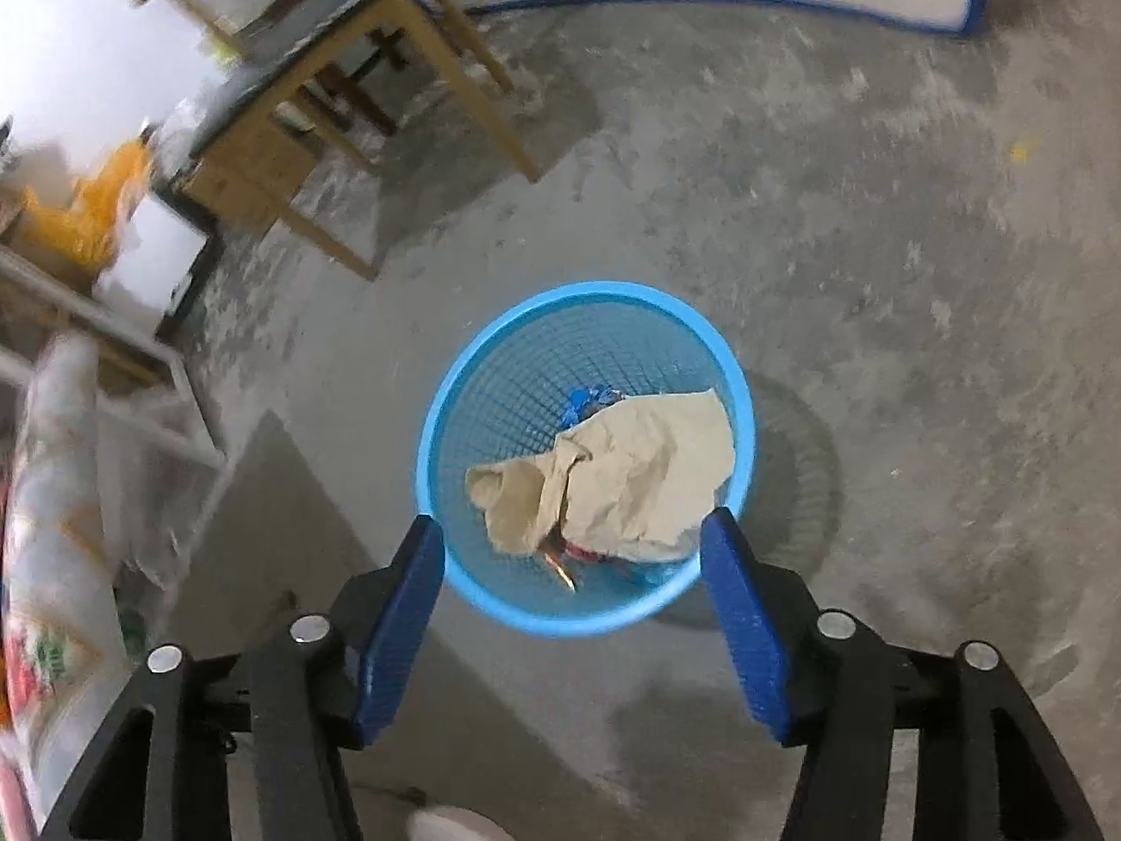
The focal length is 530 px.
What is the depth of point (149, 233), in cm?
118.7
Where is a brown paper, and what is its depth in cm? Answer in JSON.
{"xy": [628, 484], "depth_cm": 40.0}
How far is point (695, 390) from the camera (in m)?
0.435
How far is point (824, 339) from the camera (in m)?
0.509
